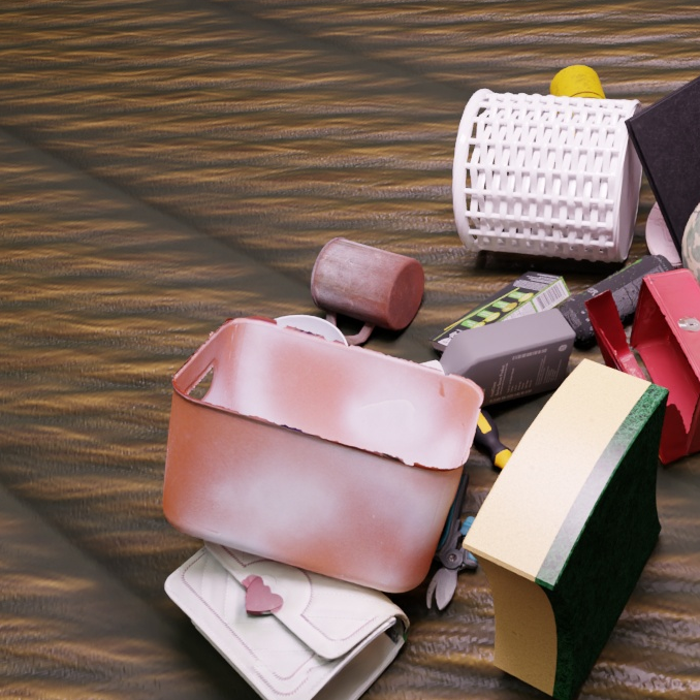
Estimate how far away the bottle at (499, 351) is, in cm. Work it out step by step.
Opposite edges: (440, 366), (575, 334)
Physical span ≈ 14.5 cm
Span in pixels = √((575 − 440)² + (366 − 334)²) = 139 px
Focal length ≈ 950 px
Distance from the camera = focal length × physical span / span in pixels = 950 × 14.5 / 139 = 99.1 cm
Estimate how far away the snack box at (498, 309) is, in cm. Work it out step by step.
Opposite edges: (430, 343), (568, 288)
Physical span ≈ 16.8 cm
Span in pixels = √((568 − 430)² + (343 − 288)²) = 149 px
Distance from the camera = focal length × physical span / span in pixels = 950 × 16.8 / 149 = 107.1 cm
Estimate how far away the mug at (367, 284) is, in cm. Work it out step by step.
Opposite edges: (309, 288), (424, 288)
Physical span ≈ 13.5 cm
Span in pixels = 424 − 309 = 115 px
Distance from the camera = focal length × physical span / span in pixels = 950 × 13.5 / 115 = 111.5 cm
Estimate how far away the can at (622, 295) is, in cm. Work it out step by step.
Opposite edges: (571, 328), (674, 266)
Physical span ≈ 13.5 cm
Span in pixels = √((674 − 571)² + (328 − 266)²) = 120 px
Distance from the camera = focal length × physical span / span in pixels = 950 × 13.5 / 120 = 106.9 cm
